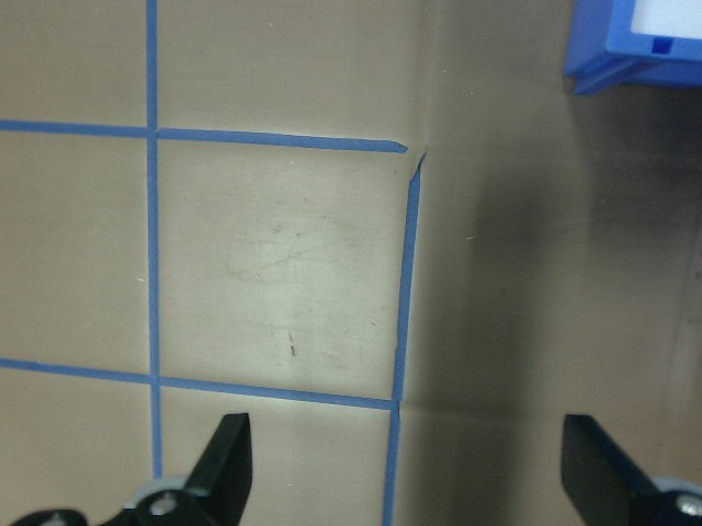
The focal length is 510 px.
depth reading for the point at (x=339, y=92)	44 cm
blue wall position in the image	not in the image
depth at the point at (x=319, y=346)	48 cm
